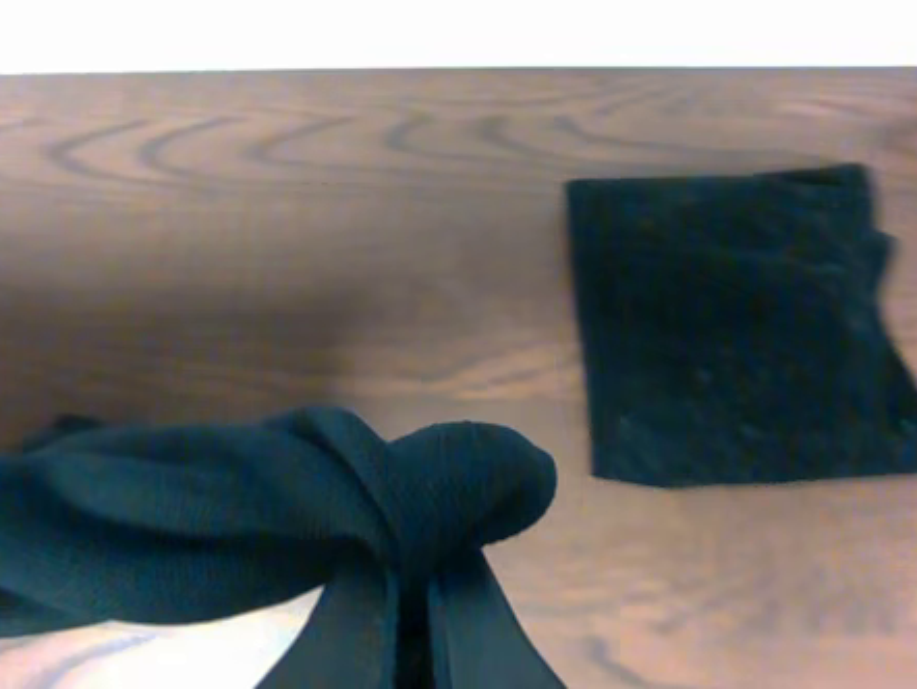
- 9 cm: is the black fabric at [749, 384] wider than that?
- yes
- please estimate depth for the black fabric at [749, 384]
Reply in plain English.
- From the lens, the black fabric at [749, 384] is about 501 mm away.
